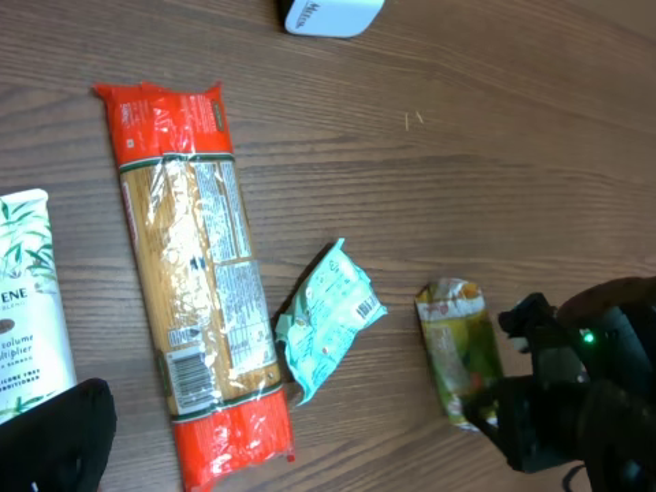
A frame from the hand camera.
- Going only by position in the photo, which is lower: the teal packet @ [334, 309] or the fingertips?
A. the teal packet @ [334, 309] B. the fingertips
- B. the fingertips
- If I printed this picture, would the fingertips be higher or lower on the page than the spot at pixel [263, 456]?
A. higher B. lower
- A. higher
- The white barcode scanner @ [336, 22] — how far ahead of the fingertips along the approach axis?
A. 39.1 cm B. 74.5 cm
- A. 39.1 cm
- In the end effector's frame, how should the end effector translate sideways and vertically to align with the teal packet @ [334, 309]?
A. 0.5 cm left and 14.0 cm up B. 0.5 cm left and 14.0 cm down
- B. 0.5 cm left and 14.0 cm down
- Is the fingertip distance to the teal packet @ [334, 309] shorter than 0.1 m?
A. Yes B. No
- B. No
